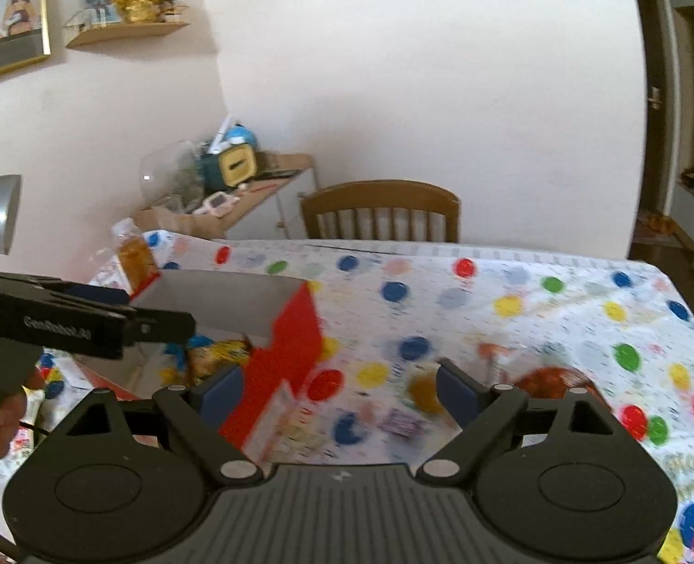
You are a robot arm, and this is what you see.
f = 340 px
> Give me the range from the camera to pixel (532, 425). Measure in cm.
7.9 cm
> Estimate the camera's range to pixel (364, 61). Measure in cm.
99.7 cm
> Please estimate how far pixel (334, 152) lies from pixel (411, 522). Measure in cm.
129.0 cm
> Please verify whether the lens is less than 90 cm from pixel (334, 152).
No
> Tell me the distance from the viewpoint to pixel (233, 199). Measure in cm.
94.9 cm
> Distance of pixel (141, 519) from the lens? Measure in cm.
3.7 cm
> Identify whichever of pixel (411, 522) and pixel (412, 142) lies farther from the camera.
Pixel (412, 142)
